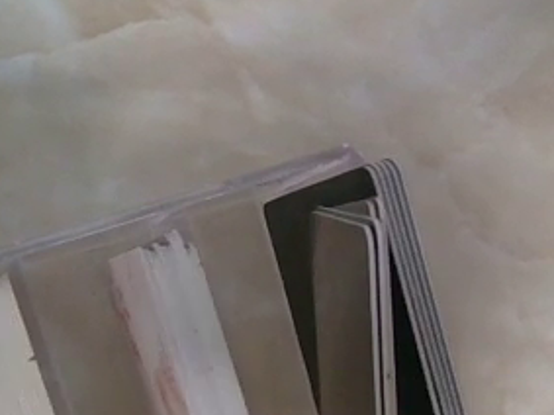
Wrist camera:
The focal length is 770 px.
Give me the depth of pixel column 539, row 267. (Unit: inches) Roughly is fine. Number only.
8
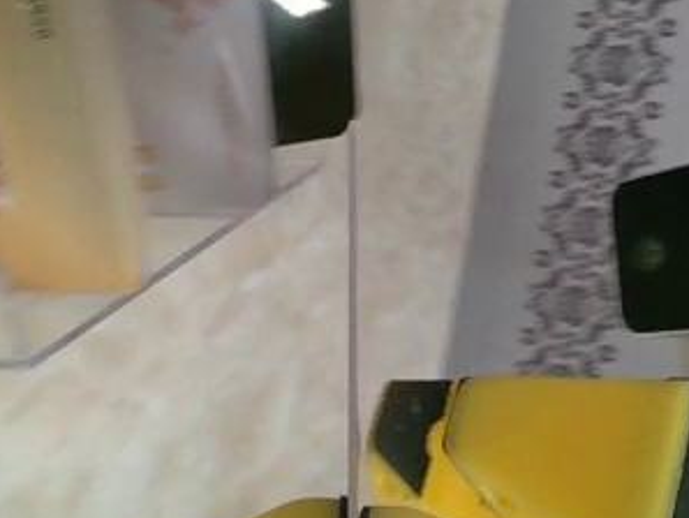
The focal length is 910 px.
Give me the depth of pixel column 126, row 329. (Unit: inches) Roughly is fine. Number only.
11
